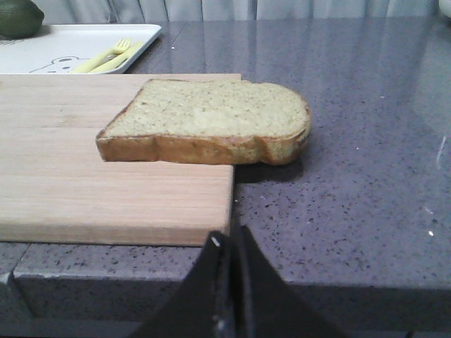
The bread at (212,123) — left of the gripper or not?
yes

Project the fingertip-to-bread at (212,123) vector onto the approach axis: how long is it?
approx. 13.8cm

